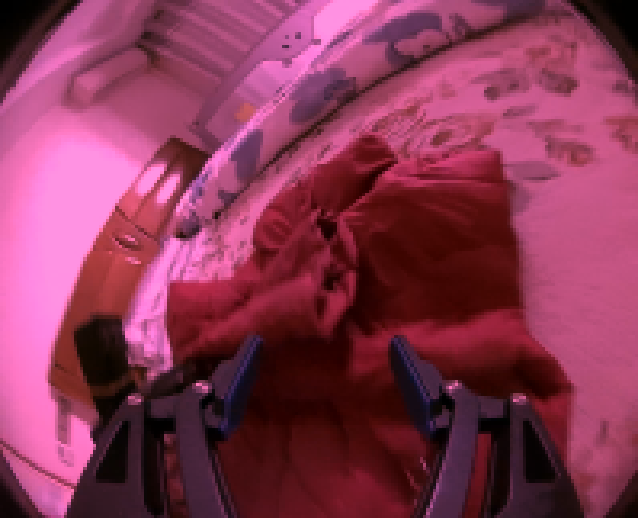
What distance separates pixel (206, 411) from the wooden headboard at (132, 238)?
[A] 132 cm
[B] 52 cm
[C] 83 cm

[A]

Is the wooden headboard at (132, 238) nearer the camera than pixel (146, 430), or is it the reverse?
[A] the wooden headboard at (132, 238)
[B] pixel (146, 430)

[B]

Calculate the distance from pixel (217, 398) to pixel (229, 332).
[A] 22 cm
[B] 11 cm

[B]

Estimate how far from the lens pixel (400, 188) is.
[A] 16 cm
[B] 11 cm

[A]

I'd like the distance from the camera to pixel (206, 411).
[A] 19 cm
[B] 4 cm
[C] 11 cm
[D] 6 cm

[D]

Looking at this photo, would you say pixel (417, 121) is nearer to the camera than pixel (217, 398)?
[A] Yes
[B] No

[B]

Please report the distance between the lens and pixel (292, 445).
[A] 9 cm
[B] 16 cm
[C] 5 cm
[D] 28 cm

[B]

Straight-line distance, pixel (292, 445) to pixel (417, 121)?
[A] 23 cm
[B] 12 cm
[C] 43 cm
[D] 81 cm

[C]

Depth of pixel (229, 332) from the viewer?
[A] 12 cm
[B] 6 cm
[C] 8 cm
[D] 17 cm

[D]

